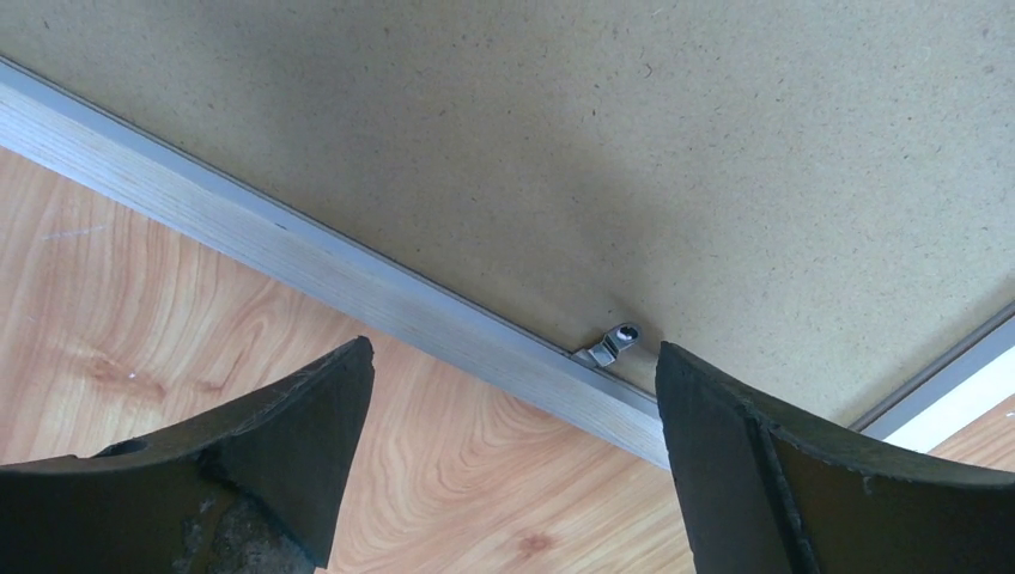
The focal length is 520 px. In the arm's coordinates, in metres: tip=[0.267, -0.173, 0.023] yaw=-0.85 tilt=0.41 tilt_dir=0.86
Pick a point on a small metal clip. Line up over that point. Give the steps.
Small metal clip: pixel (621, 335)
Where the gripper would land: (512, 351)
Offset right in the picture ≈ 0.031 m
Offset up in the picture ≈ 0.005 m
Picture right, in the arm's axes = (cos(yaw), sin(yaw)) = (cos(-0.85), sin(-0.85)) = (0.660, -0.751)
Picture up, in the arm's axes = (-sin(yaw), cos(yaw)) = (0.751, 0.660)
Move = offset right × picture right + offset up × picture up = 0.031 × (0.660, -0.751) + 0.005 × (0.751, 0.660) = (0.024, -0.020) m
New position = tip + move = (0.267, -0.173) + (0.024, -0.020) = (0.291, -0.193) m
Distance to move = √(0.024² + (-0.020)²) = 0.031 m
Lined up to begin with (within 0.02 m)? 0.031 ≥ 0.02, so no
